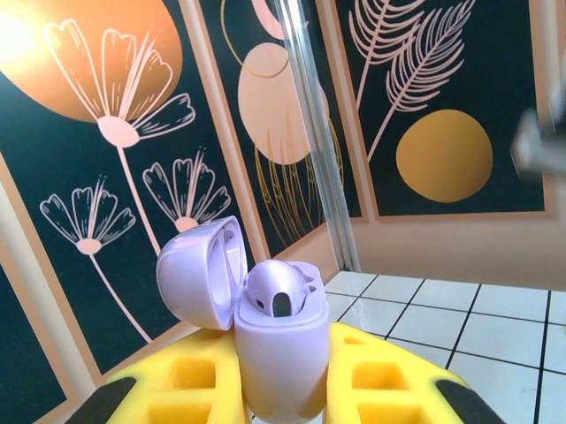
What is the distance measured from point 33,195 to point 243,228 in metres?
0.33

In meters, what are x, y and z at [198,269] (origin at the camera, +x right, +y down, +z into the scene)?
(-0.017, 0.011, 0.070)

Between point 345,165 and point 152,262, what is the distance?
0.48 m

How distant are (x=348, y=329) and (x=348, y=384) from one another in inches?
0.81

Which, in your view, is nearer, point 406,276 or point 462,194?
point 462,194

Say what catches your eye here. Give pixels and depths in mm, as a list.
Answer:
- lilac charging case (283, 349): 67 mm

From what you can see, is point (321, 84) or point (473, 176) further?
point (321, 84)

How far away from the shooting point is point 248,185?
66.1 centimetres

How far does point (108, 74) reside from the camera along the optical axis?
47.2 centimetres

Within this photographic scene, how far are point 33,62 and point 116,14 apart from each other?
0.455 feet

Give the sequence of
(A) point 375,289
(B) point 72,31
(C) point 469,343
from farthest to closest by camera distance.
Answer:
1. (A) point 375,289
2. (C) point 469,343
3. (B) point 72,31

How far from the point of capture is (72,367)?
428 millimetres

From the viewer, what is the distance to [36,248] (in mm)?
405

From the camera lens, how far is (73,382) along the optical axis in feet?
1.41

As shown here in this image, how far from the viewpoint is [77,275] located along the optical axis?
1.432 ft

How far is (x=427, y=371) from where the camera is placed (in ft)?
0.22

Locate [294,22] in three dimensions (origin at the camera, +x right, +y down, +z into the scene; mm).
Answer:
(27, -409, 741)

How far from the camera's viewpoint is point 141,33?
1.670 feet
